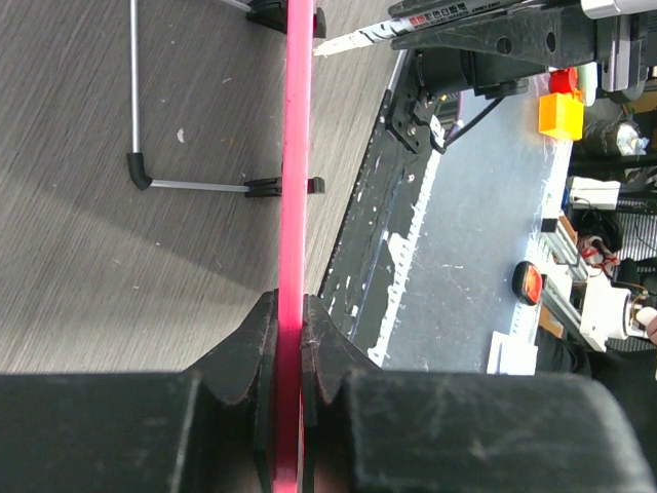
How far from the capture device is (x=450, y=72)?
1.672 ft

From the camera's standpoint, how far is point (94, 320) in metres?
0.283

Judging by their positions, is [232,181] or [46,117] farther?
[232,181]

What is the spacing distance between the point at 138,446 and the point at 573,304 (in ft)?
3.866

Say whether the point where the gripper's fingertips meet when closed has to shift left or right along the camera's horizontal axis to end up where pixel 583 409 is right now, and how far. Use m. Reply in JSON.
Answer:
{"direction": "right", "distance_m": 0.033}

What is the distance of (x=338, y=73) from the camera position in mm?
451

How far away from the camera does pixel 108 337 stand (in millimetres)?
290

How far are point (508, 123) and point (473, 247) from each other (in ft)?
0.769

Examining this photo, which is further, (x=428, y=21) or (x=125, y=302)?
(x=125, y=302)

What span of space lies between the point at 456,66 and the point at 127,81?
1.172 ft

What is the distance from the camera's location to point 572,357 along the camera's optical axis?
1.131m

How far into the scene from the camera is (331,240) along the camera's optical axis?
451 mm

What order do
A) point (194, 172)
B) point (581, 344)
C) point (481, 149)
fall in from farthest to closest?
point (581, 344)
point (481, 149)
point (194, 172)

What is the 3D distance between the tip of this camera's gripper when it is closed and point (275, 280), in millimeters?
252

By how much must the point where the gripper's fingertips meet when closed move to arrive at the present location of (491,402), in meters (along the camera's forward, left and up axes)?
(-0.116, -0.026, 0.007)

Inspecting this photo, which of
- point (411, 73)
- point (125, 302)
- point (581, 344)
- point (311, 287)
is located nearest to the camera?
point (125, 302)

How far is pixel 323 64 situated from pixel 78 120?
0.804 feet

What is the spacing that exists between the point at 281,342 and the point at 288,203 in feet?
0.111

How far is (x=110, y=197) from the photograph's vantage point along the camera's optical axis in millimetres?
288

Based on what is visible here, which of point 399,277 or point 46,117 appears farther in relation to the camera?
point 399,277

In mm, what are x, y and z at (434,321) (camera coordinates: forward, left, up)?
(602, -140, -100)

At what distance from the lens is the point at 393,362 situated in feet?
1.754

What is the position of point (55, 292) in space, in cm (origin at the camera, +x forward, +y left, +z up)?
(26.5, 17.2, -2.9)

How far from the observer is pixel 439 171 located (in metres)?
0.600

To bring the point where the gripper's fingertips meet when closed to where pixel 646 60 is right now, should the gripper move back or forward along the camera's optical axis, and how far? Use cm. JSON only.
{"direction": "forward", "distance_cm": 2.6}

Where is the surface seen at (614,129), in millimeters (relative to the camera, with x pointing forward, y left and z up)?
(3122, -1915, 783)

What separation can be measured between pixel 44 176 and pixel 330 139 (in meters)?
0.263
